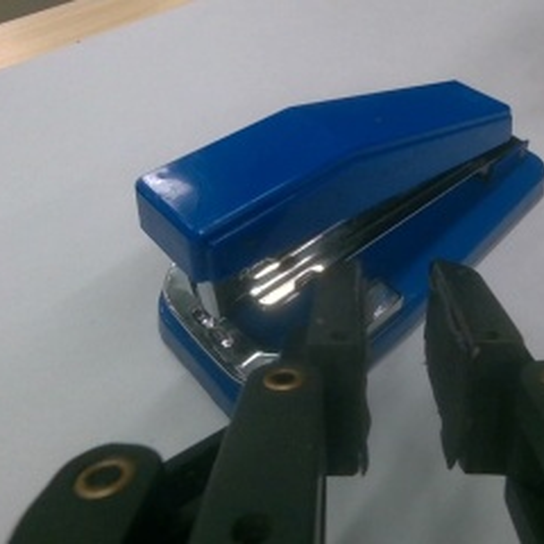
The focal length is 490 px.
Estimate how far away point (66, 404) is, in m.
0.125
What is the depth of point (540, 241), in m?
0.163
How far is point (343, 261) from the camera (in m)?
0.120
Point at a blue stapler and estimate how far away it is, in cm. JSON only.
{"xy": [388, 180], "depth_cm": 11.9}
